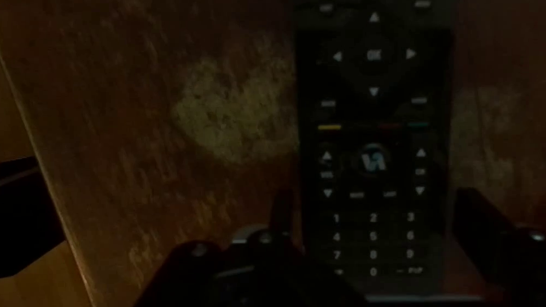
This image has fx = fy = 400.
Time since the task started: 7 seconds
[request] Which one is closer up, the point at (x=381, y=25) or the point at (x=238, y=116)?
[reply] the point at (x=381, y=25)
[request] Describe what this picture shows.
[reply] A dim view from above of a black remote control lying on a worn brown wooden surface, with dark gripper parts at the bottom edge.
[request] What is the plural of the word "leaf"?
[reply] Leaves
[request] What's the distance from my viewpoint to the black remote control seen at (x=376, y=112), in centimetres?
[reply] 14.3 cm
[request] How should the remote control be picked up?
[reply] Grip it gently by its long sides so that no buttons get pressed.
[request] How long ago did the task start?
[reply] The task started 7 seconds ago.
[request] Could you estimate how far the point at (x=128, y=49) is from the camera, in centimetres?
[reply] 17.1 cm
